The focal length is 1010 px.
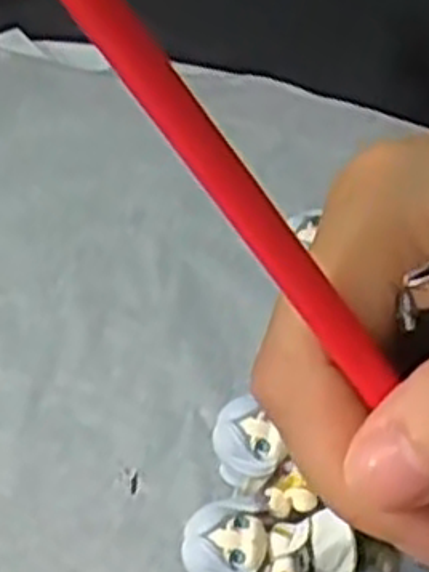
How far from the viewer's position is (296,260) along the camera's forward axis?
0.145 m

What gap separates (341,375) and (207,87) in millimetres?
255

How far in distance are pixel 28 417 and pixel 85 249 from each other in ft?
0.226

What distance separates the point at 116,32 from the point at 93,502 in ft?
0.750

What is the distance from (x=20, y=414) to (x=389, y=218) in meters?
0.231

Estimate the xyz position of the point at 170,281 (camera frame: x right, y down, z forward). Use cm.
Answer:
(-1.6, -0.2, 37.3)

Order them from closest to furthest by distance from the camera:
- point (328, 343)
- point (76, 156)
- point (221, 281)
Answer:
point (328, 343) < point (221, 281) < point (76, 156)

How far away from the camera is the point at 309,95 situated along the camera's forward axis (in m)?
0.369

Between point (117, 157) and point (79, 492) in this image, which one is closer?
point (79, 492)

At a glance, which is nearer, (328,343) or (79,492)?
(328,343)

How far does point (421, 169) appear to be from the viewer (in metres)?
0.157

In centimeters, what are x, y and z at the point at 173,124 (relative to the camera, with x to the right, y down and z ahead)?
(-0.5, -2.2, 13.5)

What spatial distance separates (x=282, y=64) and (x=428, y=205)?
220mm

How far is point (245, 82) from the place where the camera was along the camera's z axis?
1.240 ft

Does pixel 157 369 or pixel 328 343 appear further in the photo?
pixel 157 369

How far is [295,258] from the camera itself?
0.475 ft

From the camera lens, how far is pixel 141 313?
1.212 feet

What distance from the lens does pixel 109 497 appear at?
333mm

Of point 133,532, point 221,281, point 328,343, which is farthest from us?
point 221,281

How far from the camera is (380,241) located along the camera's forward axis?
15.4 cm

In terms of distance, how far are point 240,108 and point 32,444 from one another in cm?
14.8

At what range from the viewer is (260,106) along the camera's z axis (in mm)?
385

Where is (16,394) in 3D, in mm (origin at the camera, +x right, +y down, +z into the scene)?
(-69, 38, 362)
